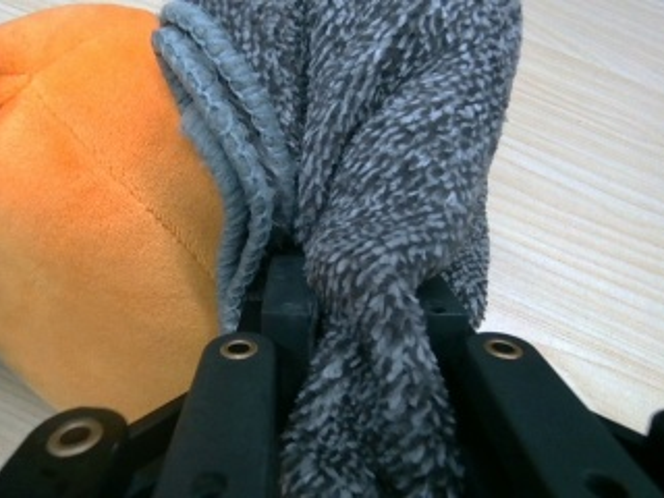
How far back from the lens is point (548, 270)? 9.1in
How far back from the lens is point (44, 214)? 4.2in
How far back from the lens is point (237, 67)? 3.6in
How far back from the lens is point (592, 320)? 8.8in
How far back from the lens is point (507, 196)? 9.9in
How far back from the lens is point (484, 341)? 3.0in
